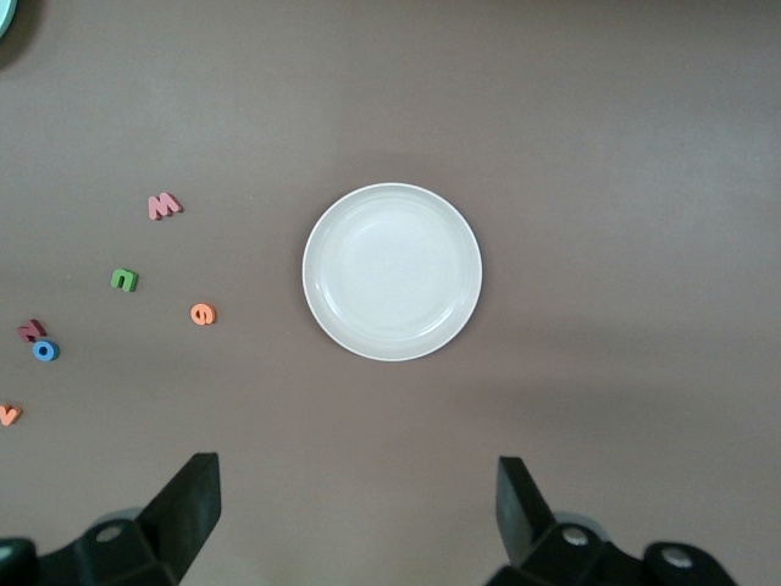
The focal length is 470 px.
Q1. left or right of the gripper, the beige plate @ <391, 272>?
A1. right

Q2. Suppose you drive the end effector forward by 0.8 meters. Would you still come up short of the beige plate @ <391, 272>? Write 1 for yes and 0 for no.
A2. 0

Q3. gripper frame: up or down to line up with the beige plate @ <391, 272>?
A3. up

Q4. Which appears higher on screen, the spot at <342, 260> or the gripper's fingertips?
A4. the spot at <342, 260>

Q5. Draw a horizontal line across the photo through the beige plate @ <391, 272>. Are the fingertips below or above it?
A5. below

